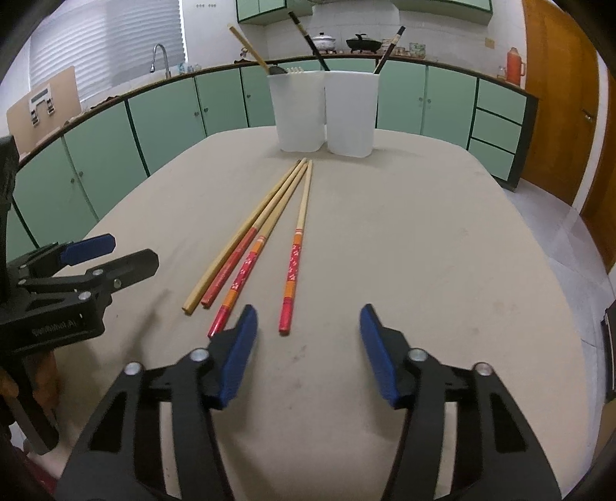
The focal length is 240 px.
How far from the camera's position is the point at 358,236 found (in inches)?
7.31

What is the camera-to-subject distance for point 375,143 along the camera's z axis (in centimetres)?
35.1

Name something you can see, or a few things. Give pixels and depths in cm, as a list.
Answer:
- beige counter (424,251): 16.9 cm

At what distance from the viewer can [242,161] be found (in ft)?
1.056

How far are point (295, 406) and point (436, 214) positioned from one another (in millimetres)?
200

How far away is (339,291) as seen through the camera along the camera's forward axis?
14.9cm

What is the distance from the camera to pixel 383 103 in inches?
56.30

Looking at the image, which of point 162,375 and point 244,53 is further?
point 244,53

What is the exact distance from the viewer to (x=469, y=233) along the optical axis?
7.17 inches

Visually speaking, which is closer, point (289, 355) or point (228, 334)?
point (228, 334)

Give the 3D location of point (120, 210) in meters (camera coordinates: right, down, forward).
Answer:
(-0.276, -0.061, 0.260)

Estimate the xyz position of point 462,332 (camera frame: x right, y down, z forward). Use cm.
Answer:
(9.4, 4.9, 11.8)

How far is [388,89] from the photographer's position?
133.1 cm

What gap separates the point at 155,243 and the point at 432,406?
0.241m

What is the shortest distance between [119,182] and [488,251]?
159.0 centimetres

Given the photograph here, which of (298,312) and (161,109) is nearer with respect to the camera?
(298,312)

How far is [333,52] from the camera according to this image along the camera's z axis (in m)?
1.516

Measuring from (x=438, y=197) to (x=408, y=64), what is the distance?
1603mm
